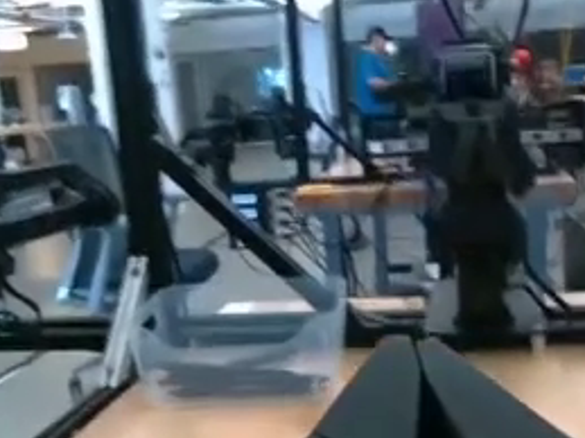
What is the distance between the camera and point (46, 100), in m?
About 5.426 meters
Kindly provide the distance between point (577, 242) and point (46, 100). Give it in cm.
About 409.2 centimeters
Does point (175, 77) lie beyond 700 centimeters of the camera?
No
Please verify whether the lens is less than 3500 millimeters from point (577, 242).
Yes
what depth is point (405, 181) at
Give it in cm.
About 196.3 centimeters
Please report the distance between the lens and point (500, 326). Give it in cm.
About 73.1 centimeters
